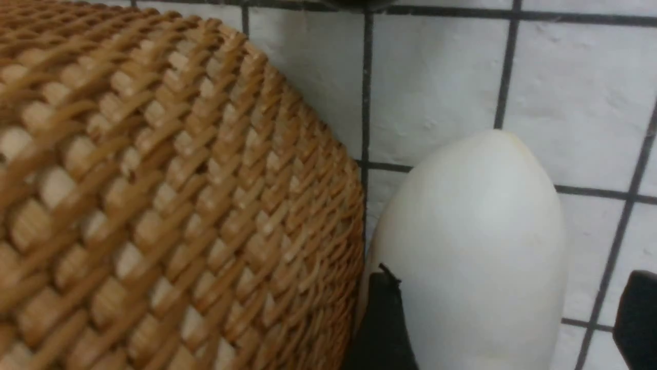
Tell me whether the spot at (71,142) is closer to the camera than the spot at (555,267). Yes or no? yes
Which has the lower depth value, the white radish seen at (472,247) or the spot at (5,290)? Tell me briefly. Should be the spot at (5,290).
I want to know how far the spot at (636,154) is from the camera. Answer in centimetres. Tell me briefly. I'd estimate 12.3cm.
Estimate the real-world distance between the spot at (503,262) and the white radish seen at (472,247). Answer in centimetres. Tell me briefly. 0.8cm
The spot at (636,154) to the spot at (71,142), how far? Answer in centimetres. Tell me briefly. About 13.1cm apart.
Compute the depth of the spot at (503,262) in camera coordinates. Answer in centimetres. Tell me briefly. I'd estimate 12.0cm.
